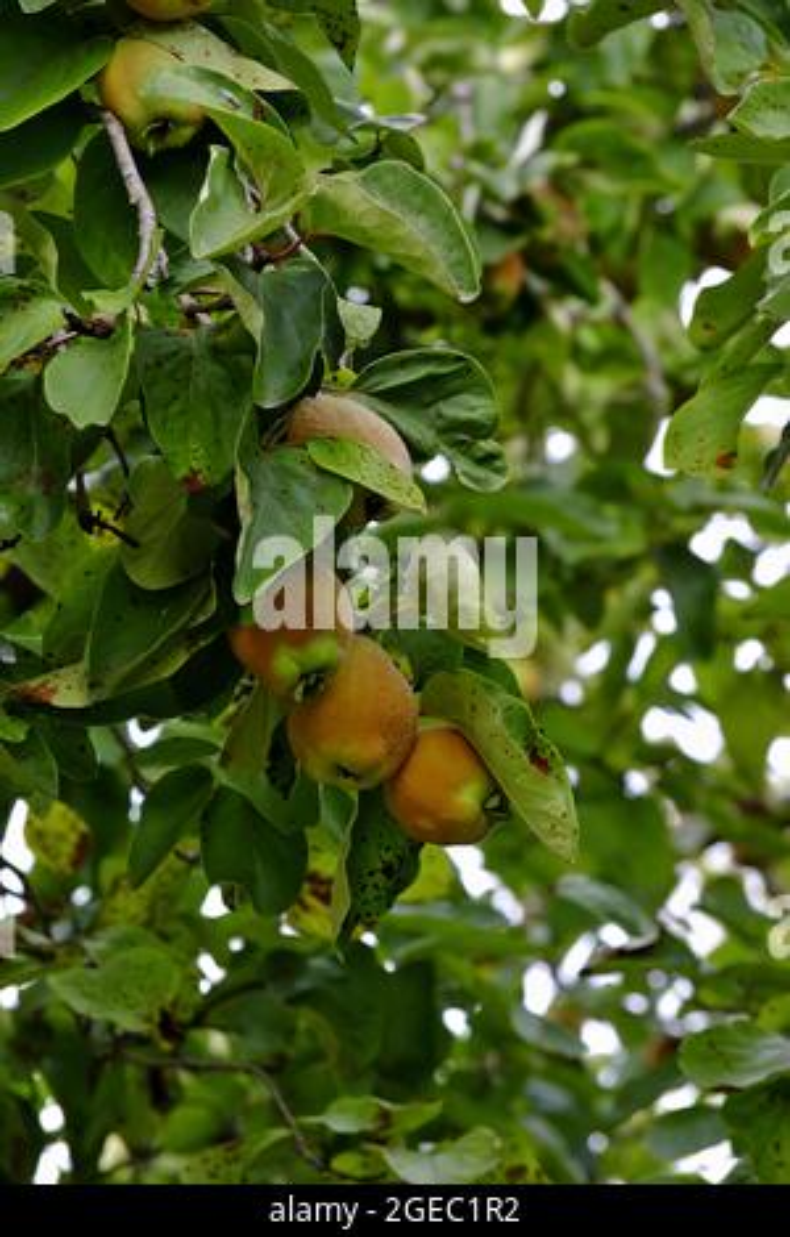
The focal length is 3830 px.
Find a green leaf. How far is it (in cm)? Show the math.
Location: (512, 754)
Endpoints: (443, 672), (578, 843)
Span in the image = sqrt((578 - 443)**2 + (843 - 672)**2) = 218 px
True span ~ 8.9 cm
Distance = focal length * true span / span in the image = 3830 * 8.9 / 218 = 156.4 cm
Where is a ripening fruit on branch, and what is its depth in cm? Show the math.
Location: (356, 722)
Endpoints: (327, 782), (385, 654)
Span in the image = sqrt((385 - 327)**2 + (782 - 654)**2) = 141 px
True span ~ 5.8 cm
Distance = focal length * true span / span in the image = 3830 * 5.8 / 141 = 157.5 cm
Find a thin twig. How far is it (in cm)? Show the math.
Location: (238, 1069)
Endpoints: (125, 1051), (325, 1167)
Span in the image = sqrt((325 - 125)**2 + (1167 - 1051)**2) = 231 px
True span ~ 13.3 cm
Distance = focal length * true span / span in the image = 3830 * 13.3 / 231 = 220.5 cm
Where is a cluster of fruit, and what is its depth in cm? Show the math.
Location: (364, 682)
Endpoints: (290, 414), (417, 840)
Span in the image = sqrt((417 - 290)**2 + (840 - 414)**2) = 445 px
True span ~ 18.1 cm
Distance = focal length * true span / span in the image = 3830 * 18.1 / 445 = 155.8 cm
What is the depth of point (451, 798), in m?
1.566
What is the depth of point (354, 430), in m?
1.549
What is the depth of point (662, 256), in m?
2.913
